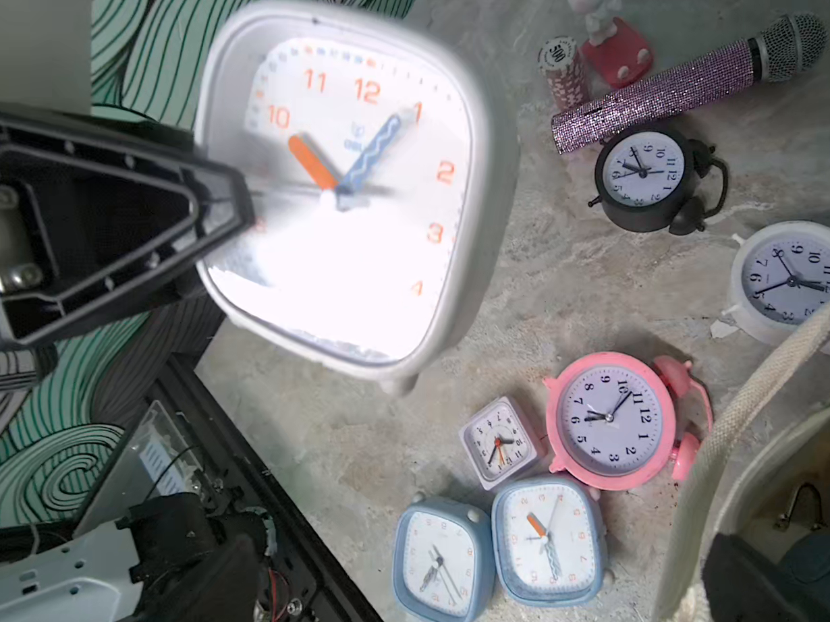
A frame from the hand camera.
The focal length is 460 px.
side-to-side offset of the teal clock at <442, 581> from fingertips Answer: 1.2 inches left, more or less.
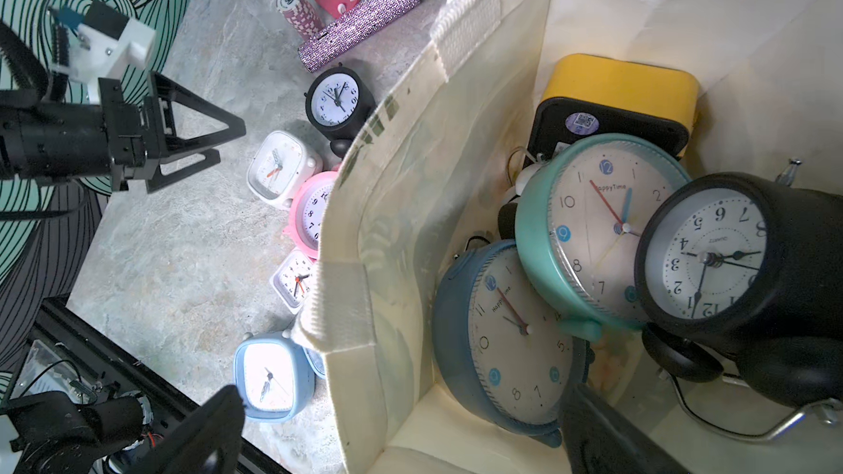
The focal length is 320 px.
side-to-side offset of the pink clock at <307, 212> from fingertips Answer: 4.7 inches left, more or less.
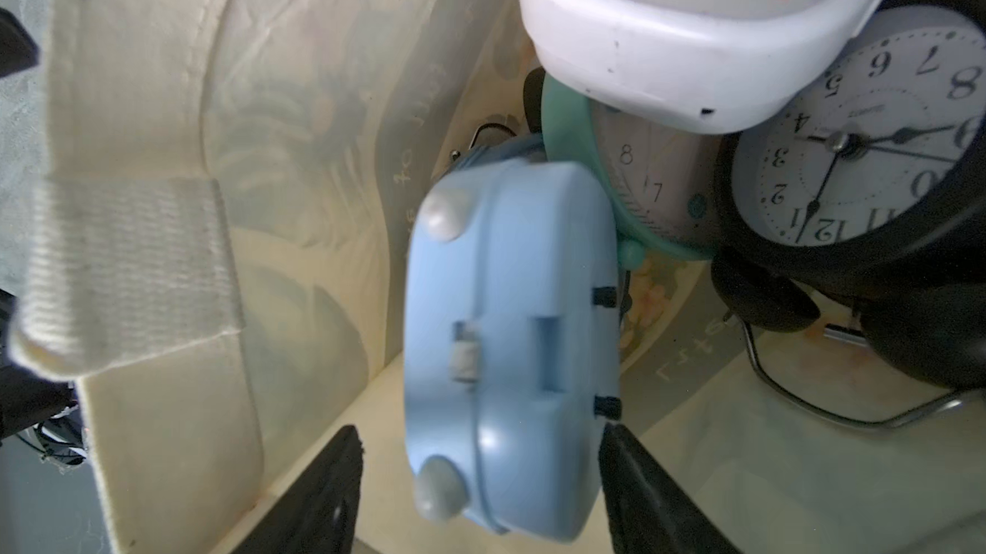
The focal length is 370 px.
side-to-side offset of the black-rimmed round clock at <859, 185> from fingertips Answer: 4.2 inches right, more or less.
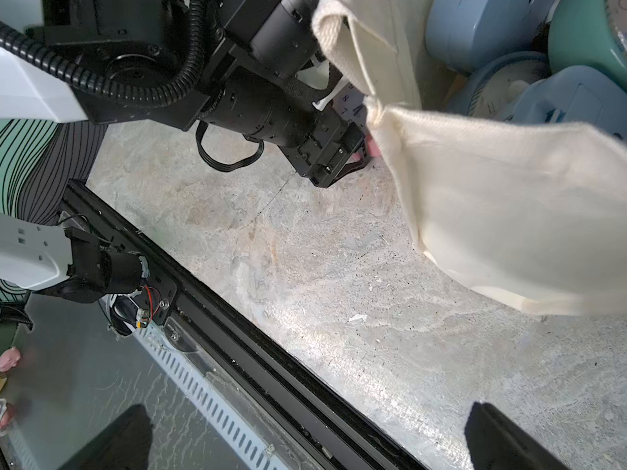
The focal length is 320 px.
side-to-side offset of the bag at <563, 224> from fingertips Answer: 3.8 inches right, more or less.
